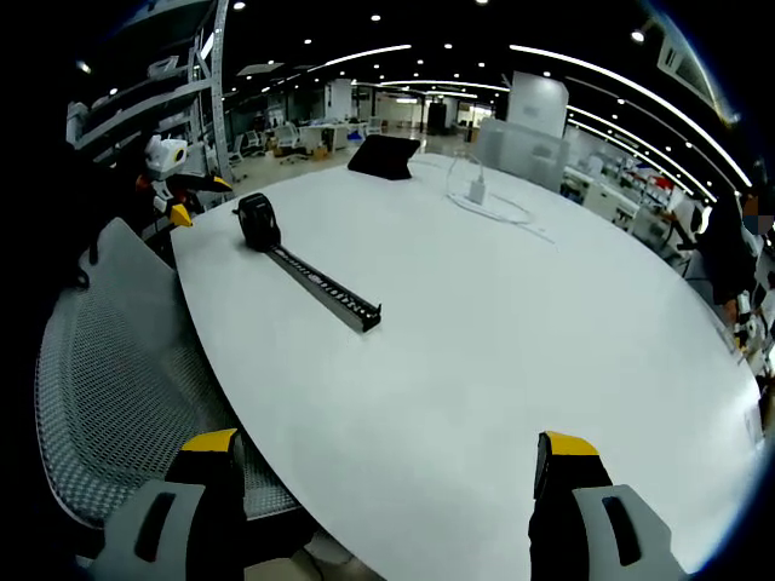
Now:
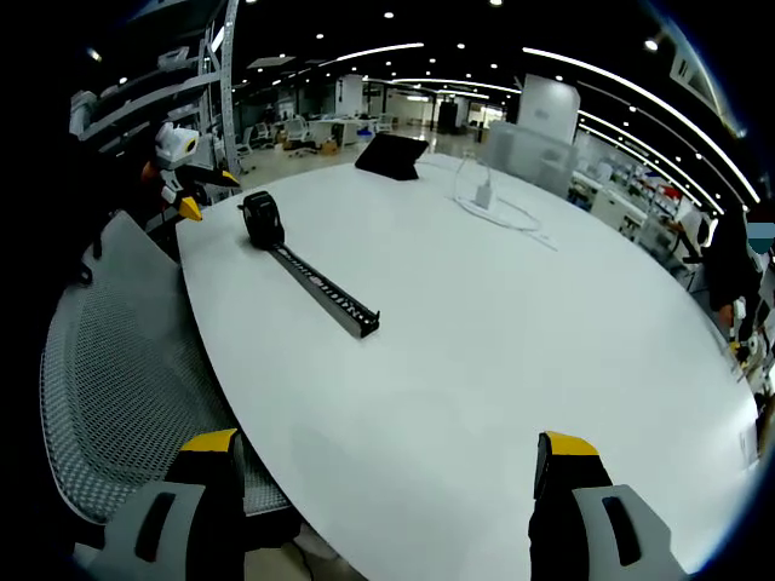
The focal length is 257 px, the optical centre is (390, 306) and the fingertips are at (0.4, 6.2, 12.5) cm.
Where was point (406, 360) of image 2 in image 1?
[409, 353]
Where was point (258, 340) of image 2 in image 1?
[258, 339]
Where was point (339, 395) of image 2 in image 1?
[343, 390]
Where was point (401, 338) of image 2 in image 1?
[402, 332]
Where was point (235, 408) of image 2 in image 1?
[236, 408]
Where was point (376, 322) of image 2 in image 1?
[378, 316]
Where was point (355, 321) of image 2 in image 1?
[356, 316]
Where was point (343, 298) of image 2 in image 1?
[343, 293]
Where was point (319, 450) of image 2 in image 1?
[324, 448]
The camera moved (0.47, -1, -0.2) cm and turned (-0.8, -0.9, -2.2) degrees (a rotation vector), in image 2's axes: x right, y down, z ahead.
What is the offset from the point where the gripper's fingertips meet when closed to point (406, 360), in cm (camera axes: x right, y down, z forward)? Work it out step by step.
Match in image 1: (409, 353)
Lens distortion: small
Without the rotation = (409, 353) rotated by (0.8, 0.9, 2.2) degrees = (411, 350)
Shift in y = 350 - 360 = -10 px
Pixels from centre = 350 - 306 = 44 px
Depth = (focal length * move down - pixels from centre * move ahead) / shift = (257 * (-1) - 44 * (-0.2)) / (-10) = (-257 - (-8.8)) / (-10) = -248.2 / (-10) = 24.8 cm
Right of the camera = (x - centre x) * depth / focal length = (406 - 390) * 24.8 / 257 = 1.5 cm
Down from the camera = (y - centre y) * depth / focal length = (360 - 306) * 24.8 / 257 = 5.2 cm
From the fingertips = (right, down, depth) - fingertips = (1.5, 5.2, 24.8) - (0.4, 6.2, 12.5) = (1.1, -1.0, 12.3) cm
Is that point where the fingertips would close? no
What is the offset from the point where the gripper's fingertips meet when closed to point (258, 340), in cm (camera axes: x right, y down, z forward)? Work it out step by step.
Match in image 1: (258, 339)
Lens distortion: small
Without the rotation = (258, 339) rotated by (0.8, 0.9, 2.2) degrees = (262, 330)
Shift in y = 330 - 340 = -10 px
Pixels from centre = 330 - 306 = 24 px
Depth = (focal length * move down - pixels from centre * move ahead) / shift = (257 * (-1) - 24 * (-0.2)) / (-10) = (-257 - (-4.8)) / (-10) = -252.2 / (-10) = 25.2 cm
Right of the camera ~ -14.4 cm
Down from the camera ~ 3.7 cm
From the fingertips = (right, down, depth) - fingertips = (-14.4, 3.7, 25.2) - (0.4, 6.2, 12.5) = (-14.8, -2.5, 12.7) cm
Is that point where the fingertips would close? no
